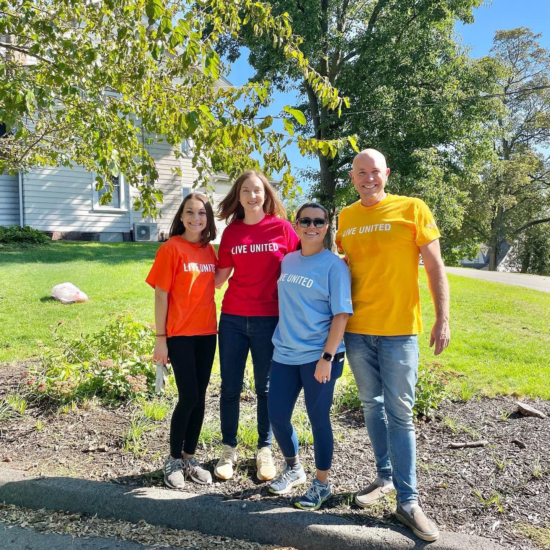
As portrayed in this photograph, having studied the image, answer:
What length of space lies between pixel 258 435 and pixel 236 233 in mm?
1483

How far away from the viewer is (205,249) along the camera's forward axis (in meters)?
3.20

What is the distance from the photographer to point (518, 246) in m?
38.2

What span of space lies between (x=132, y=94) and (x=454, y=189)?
15.5 metres

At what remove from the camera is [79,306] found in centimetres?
752

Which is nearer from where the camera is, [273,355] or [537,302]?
[273,355]

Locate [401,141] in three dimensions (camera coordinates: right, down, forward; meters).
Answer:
(4.44, -4.68, 16.23)

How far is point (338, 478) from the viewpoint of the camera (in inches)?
124

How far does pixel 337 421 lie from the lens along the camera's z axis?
13.0ft

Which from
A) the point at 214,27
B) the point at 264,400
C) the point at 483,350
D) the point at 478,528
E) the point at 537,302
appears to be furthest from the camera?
the point at 537,302

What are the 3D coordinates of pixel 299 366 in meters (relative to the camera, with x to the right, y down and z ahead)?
(0.15, 0.55, 2.79)

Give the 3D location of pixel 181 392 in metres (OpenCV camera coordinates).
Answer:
(-0.60, 0.76, 3.00)

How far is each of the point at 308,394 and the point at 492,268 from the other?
37942mm

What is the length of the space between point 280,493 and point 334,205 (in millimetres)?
16318

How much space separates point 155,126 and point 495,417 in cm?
375

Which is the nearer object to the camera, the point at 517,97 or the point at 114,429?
the point at 114,429

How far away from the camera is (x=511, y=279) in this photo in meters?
19.6

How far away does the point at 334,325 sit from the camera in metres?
2.66

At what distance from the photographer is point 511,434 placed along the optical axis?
3.69m

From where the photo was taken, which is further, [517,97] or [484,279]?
[517,97]

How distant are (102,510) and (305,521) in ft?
4.17

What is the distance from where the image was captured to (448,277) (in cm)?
1574

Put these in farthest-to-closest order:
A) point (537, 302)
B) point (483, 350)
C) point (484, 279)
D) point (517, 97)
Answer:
point (517, 97) → point (484, 279) → point (537, 302) → point (483, 350)
